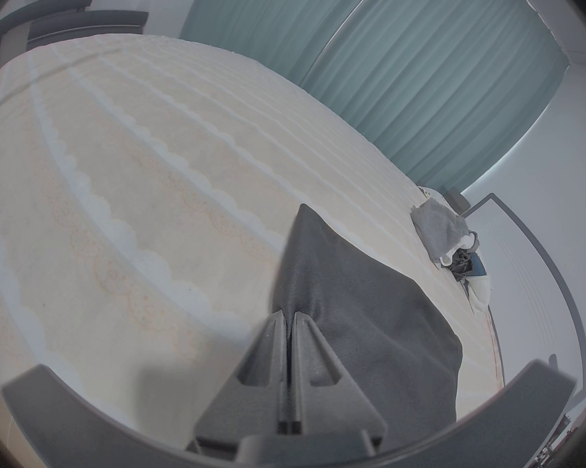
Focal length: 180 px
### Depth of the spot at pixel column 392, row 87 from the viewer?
That's 988 millimetres.

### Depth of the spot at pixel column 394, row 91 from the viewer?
That's 1000 millimetres.

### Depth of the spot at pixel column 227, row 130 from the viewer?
That's 195 millimetres.

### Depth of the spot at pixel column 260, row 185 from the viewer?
That's 171 millimetres.

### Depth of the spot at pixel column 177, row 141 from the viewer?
That's 142 millimetres.

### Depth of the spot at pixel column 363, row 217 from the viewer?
That's 259 millimetres.

